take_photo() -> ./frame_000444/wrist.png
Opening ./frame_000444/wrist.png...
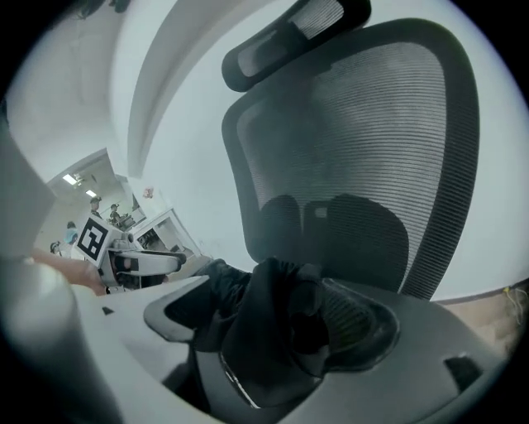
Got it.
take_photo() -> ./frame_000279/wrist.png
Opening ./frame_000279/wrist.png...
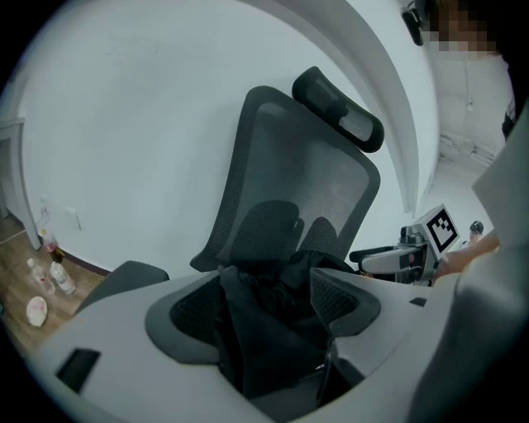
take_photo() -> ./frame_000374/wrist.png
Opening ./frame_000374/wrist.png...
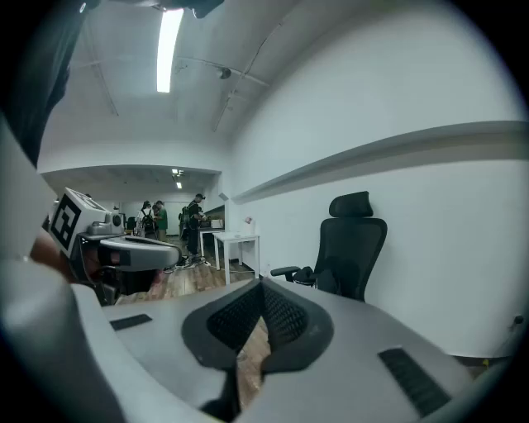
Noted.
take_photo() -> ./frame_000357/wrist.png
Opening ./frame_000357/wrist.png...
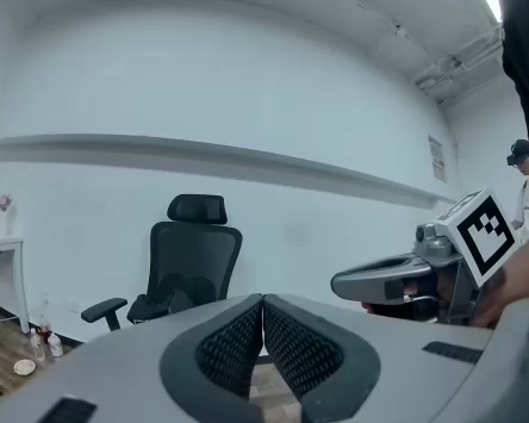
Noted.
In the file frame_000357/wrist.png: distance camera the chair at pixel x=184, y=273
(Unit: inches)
34.1
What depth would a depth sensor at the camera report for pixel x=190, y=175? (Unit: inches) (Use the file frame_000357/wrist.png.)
41.8
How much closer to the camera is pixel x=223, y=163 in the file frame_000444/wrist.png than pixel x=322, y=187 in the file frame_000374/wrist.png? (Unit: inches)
23.0
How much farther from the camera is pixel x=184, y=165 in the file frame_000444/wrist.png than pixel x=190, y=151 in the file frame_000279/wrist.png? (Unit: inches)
13.9
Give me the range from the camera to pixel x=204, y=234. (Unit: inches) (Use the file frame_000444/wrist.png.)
38.4
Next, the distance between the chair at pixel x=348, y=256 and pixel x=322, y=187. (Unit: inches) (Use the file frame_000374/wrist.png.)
24.5
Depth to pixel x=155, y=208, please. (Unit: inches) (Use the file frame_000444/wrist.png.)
42.8
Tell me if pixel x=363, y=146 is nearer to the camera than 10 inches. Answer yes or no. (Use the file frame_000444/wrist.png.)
yes
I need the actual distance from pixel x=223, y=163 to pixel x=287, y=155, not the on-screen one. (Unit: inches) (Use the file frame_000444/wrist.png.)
13.2
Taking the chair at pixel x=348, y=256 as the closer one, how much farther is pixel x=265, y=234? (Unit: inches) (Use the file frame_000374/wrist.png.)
43.5
